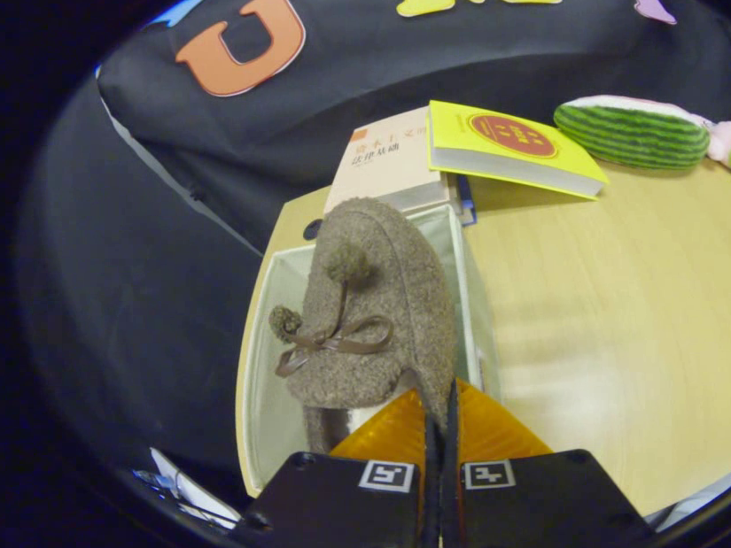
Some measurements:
Distance, the beige book at (386, 164) to the yellow book at (509, 146), in centimetres? -> 17.2
quick check: the yellow book at (509, 146) or the light wooden table at (661, 302) closer to cam? -> light wooden table
In three-dimensional space, how far apart are the spot at pixel (316, 217) and the brown fuzzy shoe at (382, 302), in centimetres? -> 51.8
Please report the distance between the lens and the striped watermelon plush at (635, 133). [centimetres] -> 21.6
Report the depth difference of the spot at pixel (316, 217) with respect to the brown fuzzy shoe at (382, 302). [centimetres] -> 48.1
